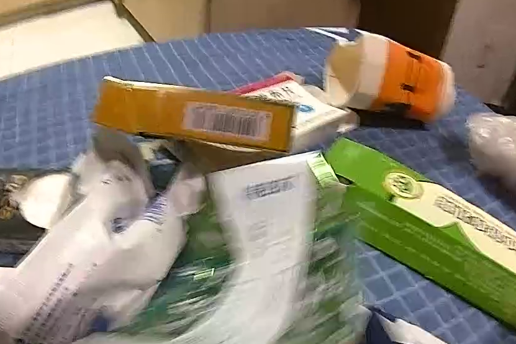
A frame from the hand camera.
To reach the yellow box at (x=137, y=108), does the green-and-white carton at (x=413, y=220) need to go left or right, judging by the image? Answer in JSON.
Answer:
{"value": "left"}
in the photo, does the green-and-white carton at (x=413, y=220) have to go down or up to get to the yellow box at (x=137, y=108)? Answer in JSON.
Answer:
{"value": "up"}
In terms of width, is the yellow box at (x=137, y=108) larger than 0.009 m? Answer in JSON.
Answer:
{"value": true}
